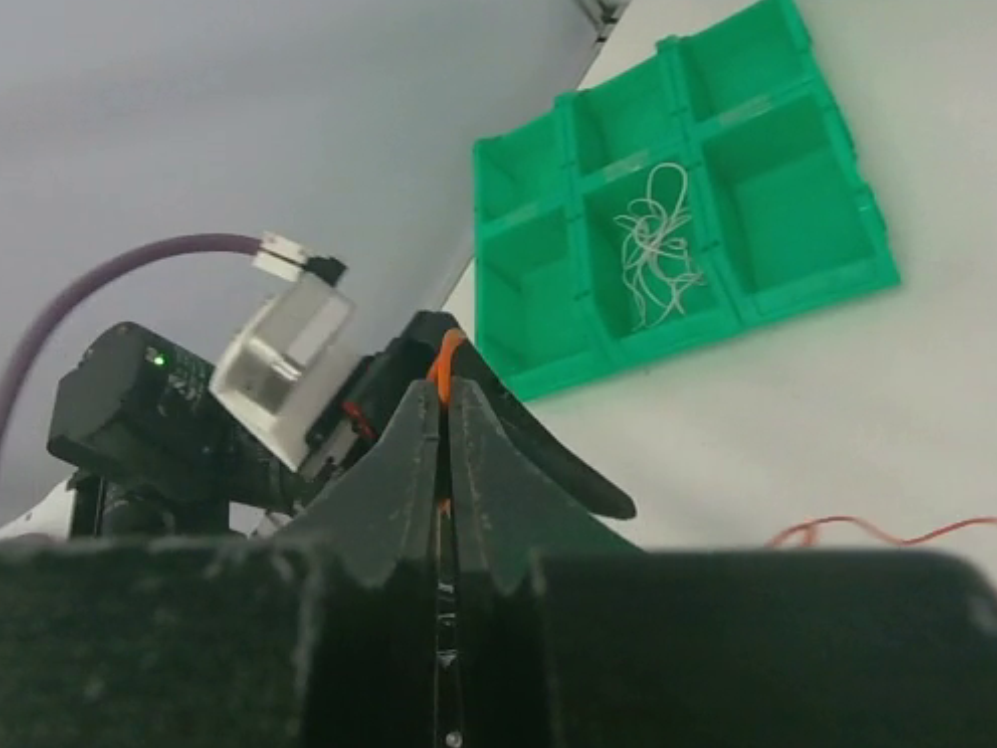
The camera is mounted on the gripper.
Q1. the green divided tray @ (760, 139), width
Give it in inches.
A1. 14.4 inches

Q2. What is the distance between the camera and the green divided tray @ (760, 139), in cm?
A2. 69.5 centimetres

